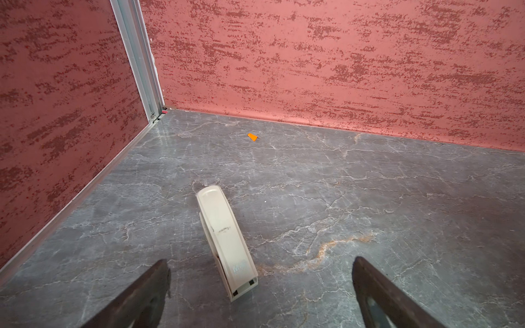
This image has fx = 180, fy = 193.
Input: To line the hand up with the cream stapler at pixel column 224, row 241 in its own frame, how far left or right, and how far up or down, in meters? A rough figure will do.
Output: 0.03 meters to the left / 0.05 meters down
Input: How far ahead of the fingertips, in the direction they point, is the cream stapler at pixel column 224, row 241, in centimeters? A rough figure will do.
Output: 6 centimeters
